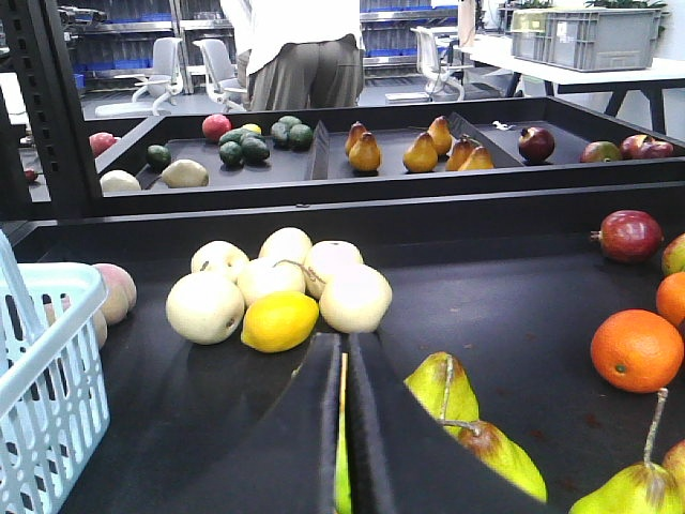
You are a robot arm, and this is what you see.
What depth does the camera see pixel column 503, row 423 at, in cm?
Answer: 48.8 cm
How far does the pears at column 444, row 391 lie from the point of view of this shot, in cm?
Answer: 42.4 cm
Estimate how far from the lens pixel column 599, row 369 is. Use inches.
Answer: 20.5 in
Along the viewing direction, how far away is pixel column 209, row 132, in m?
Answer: 1.505 m
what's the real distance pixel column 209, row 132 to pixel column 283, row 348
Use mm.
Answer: 1056 mm
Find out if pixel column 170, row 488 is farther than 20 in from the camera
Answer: no
